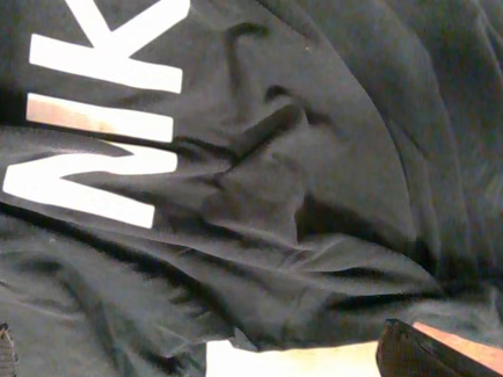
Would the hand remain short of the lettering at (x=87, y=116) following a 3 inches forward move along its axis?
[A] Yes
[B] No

A

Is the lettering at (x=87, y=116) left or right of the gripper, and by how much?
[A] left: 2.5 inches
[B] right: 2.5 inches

A

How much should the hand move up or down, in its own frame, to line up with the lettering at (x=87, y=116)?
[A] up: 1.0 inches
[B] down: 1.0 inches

A

